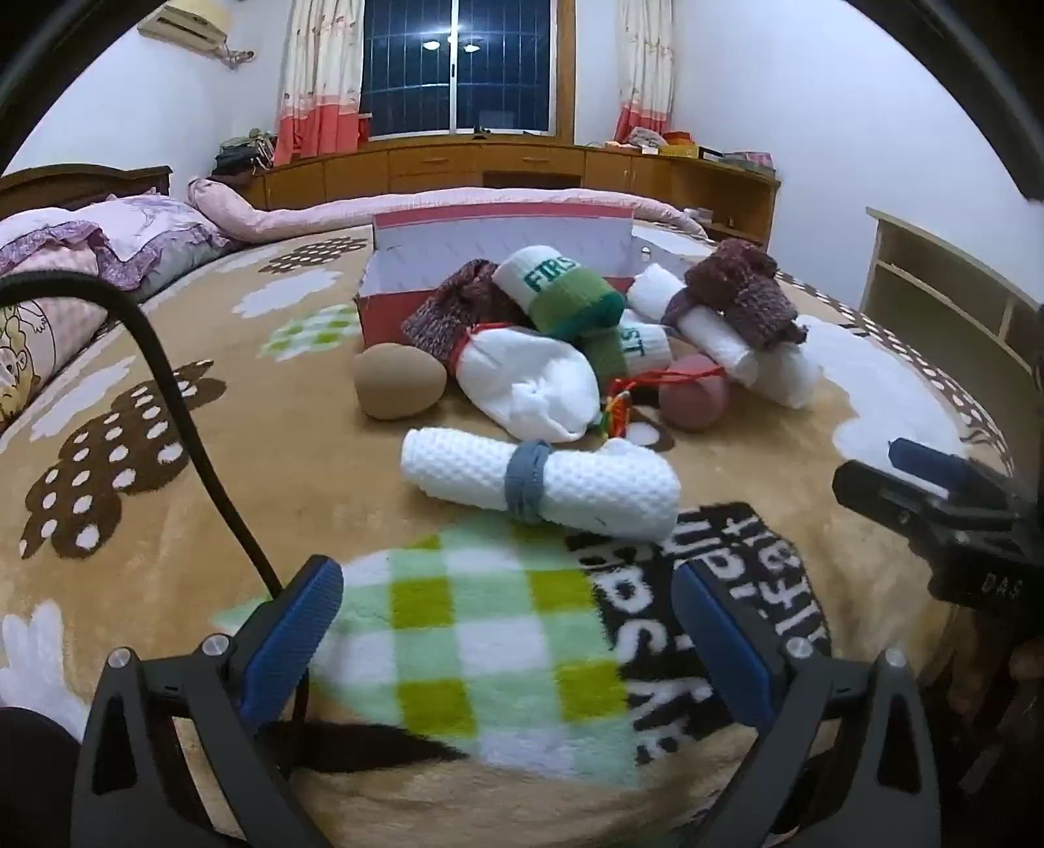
Operator: 80 millimetres: is the tan ball at (398, 381) wider than that?
Robot: No
Operator: Figure out whether the pink ball at (691, 392) or the pink quilt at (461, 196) is nearer the camera.
Robot: The pink ball
Operator: dist the tan ball at (398, 381) to the pink ball at (691, 392) (millimeters)?
Robot: ~148 millimetres
